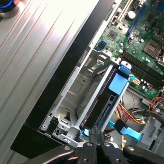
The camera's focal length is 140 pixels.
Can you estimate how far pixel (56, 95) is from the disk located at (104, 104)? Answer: roughly 7.3 centimetres
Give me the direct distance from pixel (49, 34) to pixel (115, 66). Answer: roughly 22.2 centimetres
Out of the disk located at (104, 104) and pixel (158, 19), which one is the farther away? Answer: pixel (158, 19)
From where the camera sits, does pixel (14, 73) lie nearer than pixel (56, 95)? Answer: nope
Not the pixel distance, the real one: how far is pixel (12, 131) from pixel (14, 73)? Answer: roughly 14.3 centimetres
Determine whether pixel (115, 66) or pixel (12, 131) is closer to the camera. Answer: pixel (115, 66)
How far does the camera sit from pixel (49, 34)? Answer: roughly 35.1 centimetres
